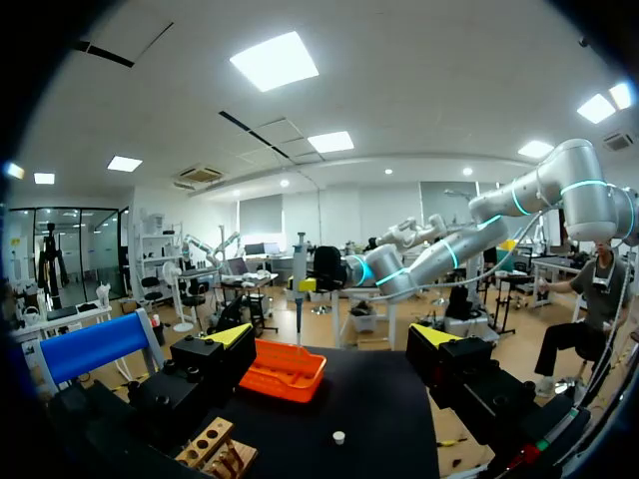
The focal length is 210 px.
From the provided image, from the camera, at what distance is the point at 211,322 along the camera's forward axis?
2.653 metres

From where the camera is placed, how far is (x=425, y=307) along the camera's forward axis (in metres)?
3.079

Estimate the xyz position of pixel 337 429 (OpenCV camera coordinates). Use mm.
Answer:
(18, 373, 322)

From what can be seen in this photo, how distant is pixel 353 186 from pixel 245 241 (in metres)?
3.417

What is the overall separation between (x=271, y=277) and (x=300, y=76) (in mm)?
2155

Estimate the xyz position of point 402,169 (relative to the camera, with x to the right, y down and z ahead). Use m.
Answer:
(1.514, -1.668, 3.972)

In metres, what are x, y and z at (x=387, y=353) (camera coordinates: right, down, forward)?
(0.196, 0.349, 0.634)

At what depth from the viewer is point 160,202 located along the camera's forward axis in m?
3.643

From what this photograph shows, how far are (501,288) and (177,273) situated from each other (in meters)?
5.561

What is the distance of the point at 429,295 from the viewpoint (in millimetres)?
3682

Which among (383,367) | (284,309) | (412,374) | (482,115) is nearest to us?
(412,374)

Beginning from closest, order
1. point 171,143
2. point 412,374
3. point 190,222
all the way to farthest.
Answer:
1. point 412,374
2. point 171,143
3. point 190,222

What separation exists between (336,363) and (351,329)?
6.754 feet

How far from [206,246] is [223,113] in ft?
5.727

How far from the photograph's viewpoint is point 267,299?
3.225 meters

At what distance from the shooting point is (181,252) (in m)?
4.062

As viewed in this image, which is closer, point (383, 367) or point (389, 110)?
point (383, 367)

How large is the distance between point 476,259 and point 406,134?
79.08 inches

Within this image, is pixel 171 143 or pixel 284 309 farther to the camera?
pixel 284 309

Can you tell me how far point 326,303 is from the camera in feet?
11.969

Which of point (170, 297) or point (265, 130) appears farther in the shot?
point (170, 297)

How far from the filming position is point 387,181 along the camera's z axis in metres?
4.881

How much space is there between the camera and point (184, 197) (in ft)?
14.291
